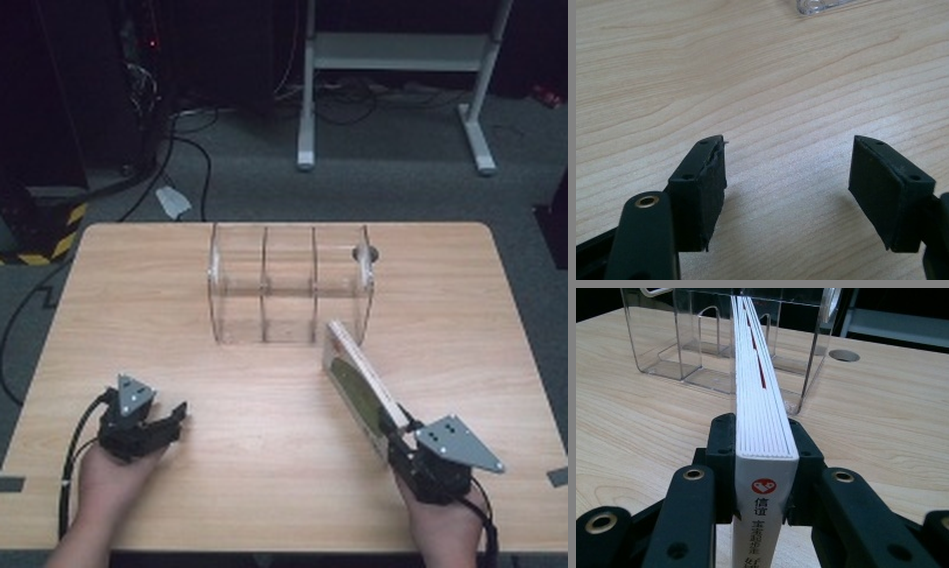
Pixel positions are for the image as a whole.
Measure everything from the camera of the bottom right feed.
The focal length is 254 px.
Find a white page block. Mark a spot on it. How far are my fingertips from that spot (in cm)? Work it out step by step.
Where the fingertips would meet: pixel (753, 442), depth: about 11.2 cm
White page block: pixel (760, 398), depth: about 9.4 cm
Forward = object depth - fingertip depth = 9.4 - 11.2 = -1.8 cm
Right of the fingertips: about 0.1 cm
Down from the fingertips: about -1.7 cm
Straight-line distance = sqrt(forward^2 + right^2 + down^2) = sqrt((-1.8)^2 + 0.1^2 + (-1.7)^2) = 2.5 cm
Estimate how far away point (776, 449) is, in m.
0.072
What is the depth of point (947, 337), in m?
1.471
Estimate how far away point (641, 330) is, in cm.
35.0
